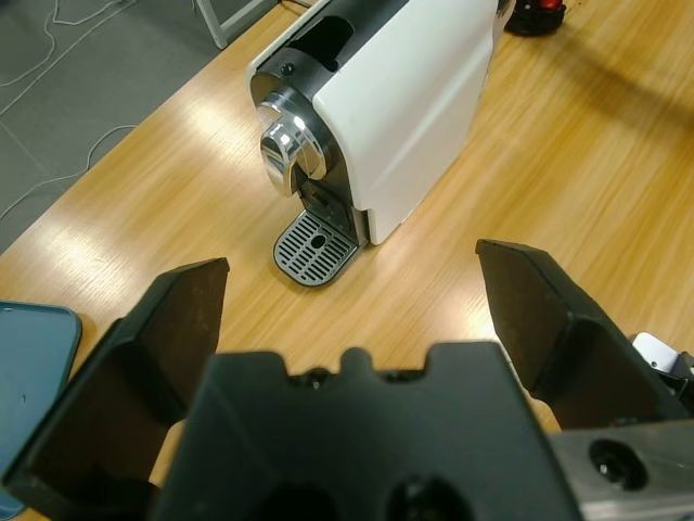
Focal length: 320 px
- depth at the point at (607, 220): 37 centimeters.
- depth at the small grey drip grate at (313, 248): 37 centimeters.
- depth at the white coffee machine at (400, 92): 22 centimeters.
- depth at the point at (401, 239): 39 centimeters.
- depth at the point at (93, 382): 7 centimeters.
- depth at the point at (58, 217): 45 centimeters.
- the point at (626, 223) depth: 37 centimeters.
